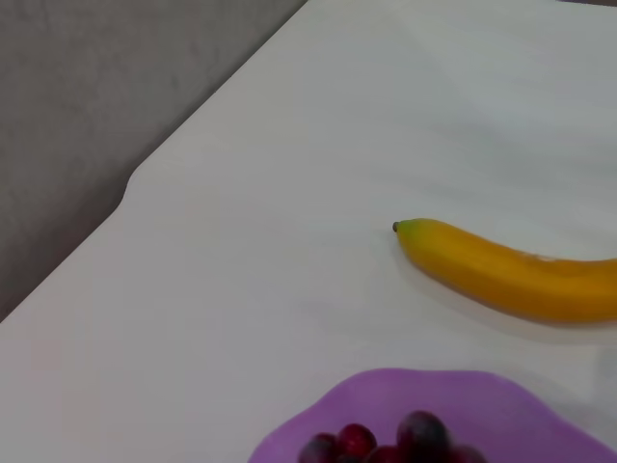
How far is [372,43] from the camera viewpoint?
663 millimetres

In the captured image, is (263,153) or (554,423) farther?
(263,153)

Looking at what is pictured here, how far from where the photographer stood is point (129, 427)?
421 millimetres

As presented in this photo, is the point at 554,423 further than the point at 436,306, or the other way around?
the point at 436,306

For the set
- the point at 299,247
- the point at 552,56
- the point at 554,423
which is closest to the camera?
the point at 554,423

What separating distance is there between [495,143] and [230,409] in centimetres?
31.1

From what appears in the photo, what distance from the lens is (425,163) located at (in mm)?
516

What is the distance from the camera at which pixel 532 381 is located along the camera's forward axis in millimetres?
366

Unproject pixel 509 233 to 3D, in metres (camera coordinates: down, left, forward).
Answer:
(0.000, -0.156, 0.444)

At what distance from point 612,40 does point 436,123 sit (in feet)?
0.608

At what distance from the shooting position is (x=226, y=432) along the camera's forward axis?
1.307 feet

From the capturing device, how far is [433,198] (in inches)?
19.18

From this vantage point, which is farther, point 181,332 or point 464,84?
point 464,84

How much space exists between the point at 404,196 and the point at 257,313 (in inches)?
6.26

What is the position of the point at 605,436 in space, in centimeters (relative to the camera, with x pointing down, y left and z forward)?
(11.4, -17.1, 33.4)

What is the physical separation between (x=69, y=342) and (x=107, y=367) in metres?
0.049

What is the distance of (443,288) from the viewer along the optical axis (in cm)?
42.6

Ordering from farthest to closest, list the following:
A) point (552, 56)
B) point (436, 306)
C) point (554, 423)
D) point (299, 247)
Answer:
point (552, 56), point (299, 247), point (436, 306), point (554, 423)

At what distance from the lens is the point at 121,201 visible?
59.7 centimetres

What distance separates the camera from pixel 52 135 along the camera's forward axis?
22.28 inches

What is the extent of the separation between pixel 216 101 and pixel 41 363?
0.339 metres

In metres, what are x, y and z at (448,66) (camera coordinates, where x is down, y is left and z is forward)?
(-0.170, -0.149, 0.599)

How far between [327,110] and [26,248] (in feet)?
1.070
